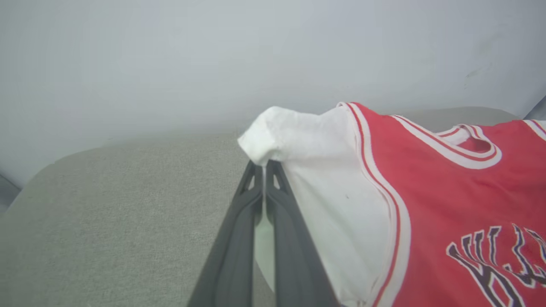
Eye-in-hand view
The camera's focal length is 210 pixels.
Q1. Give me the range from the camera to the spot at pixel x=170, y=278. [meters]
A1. Estimated at 0.223 m.

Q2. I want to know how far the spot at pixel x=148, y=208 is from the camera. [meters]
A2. 0.285 m, roughly.

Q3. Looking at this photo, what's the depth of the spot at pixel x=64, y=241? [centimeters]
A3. Estimated at 25.2 cm.

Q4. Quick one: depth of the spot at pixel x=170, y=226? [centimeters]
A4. 26.5 cm from the camera.

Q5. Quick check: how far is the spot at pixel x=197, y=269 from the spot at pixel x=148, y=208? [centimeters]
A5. roughly 11.5 cm

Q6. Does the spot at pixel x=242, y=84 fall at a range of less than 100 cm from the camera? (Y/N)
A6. Y

